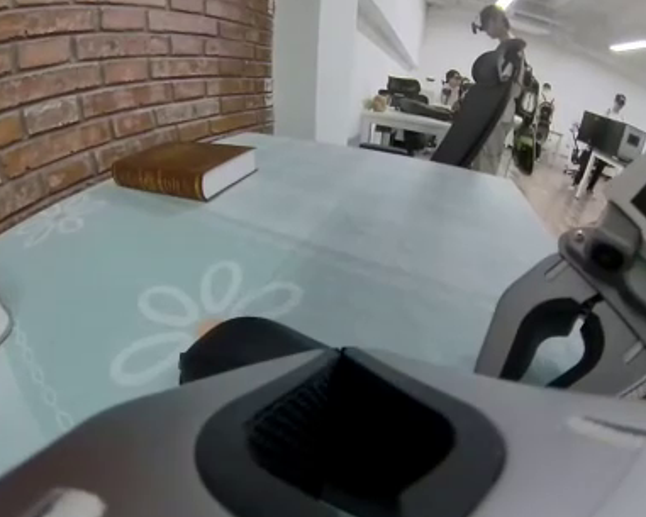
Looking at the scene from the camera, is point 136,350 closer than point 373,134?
Yes

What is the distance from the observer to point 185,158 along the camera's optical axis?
0.382m

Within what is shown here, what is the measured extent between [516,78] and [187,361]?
3.132 feet

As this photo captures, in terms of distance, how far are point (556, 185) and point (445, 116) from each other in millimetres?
3161

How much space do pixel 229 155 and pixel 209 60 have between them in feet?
1.492

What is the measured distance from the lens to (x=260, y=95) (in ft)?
2.682

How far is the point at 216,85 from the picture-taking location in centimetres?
63.2

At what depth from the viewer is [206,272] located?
0.244 meters

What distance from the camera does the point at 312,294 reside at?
0.232 metres

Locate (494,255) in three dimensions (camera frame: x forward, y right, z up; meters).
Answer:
(0.294, 0.220, 0.000)

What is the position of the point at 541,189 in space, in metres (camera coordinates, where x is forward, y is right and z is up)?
(2.819, 3.052, 0.886)

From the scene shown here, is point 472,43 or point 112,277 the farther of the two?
point 472,43

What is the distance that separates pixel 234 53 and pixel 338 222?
0.732m

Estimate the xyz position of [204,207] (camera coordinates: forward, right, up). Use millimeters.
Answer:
(346, -172, 71)

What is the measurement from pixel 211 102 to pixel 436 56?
4957 mm

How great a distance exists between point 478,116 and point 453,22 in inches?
192.89

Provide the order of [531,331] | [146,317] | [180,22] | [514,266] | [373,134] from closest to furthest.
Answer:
[531,331]
[146,317]
[514,266]
[180,22]
[373,134]

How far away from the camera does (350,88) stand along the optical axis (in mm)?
1030

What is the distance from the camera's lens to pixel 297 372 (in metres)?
0.091

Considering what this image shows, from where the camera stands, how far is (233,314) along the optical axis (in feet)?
0.679

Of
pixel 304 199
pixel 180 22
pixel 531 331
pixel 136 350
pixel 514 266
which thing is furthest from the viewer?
pixel 180 22

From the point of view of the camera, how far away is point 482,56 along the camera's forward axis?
0.611 meters

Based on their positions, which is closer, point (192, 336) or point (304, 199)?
point (192, 336)
